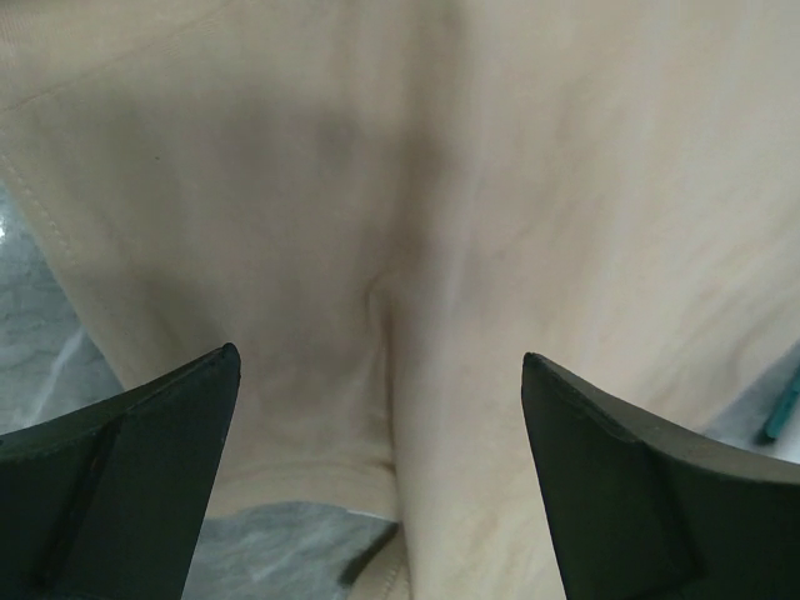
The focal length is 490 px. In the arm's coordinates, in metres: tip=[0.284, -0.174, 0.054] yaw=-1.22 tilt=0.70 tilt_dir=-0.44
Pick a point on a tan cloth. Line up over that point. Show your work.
Tan cloth: pixel (395, 196)
Going straight down, the gripper lands at: (326, 313)
Gap right in the picture ≈ 0.027 m
Gap up in the picture ≈ 0.041 m
Picture right, in the arm's axes = (cos(yaw), sin(yaw)) = (cos(-1.22), sin(-1.22)) = (0.344, -0.939)
Picture up, in the arm's axes = (-sin(yaw), cos(yaw)) = (0.939, 0.344)
Move = gap right × picture right + gap up × picture up = 0.027 × (0.344, -0.939) + 0.041 × (0.939, 0.344) = (0.048, -0.011) m
Target = tip + move = (0.284, -0.174) + (0.048, -0.011) = (0.332, -0.185) m
Distance to move = √(0.048² + (-0.011)²) = 0.049 m
Lined up already (within 0.02 m)? 0.049 ≥ 0.02, so no
